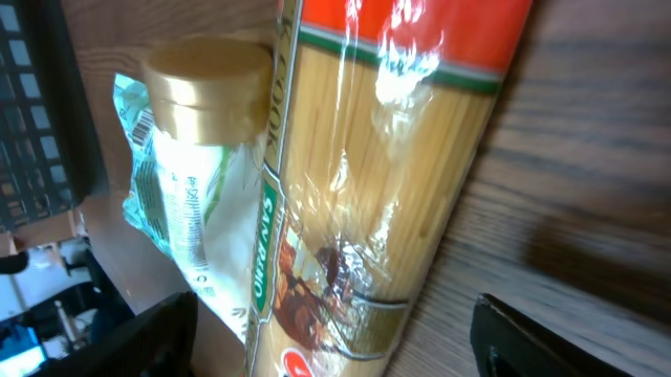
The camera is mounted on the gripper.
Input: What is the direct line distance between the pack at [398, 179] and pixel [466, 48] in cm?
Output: In the real scene, the pack at [398, 179] and pixel [466, 48] are separated by 3.9 cm, point to point.
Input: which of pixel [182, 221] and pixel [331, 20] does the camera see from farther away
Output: Of pixel [182, 221] and pixel [331, 20], the one with the larger depth is pixel [182, 221].
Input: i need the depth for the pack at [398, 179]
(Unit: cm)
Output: The camera sees the pack at [398, 179] at a depth of 10.2 cm.
